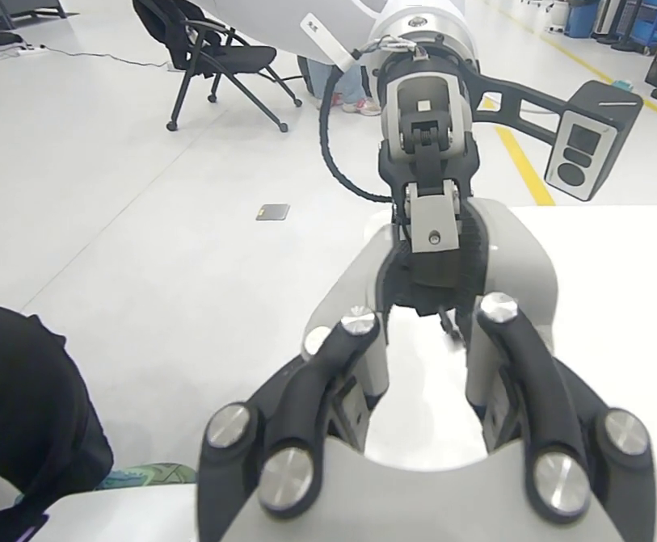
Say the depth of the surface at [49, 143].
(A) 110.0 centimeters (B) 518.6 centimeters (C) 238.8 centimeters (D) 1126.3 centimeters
(C) 238.8 centimeters
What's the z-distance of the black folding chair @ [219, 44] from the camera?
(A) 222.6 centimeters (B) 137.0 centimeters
(A) 222.6 centimeters
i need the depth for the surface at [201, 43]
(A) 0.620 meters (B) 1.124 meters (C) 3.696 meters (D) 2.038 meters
(D) 2.038 meters
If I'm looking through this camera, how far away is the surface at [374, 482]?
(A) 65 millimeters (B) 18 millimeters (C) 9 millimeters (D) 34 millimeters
(A) 65 millimeters
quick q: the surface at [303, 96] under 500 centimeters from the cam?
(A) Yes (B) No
(A) Yes
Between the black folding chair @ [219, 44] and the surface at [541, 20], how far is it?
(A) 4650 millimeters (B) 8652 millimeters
(A) 4650 millimeters
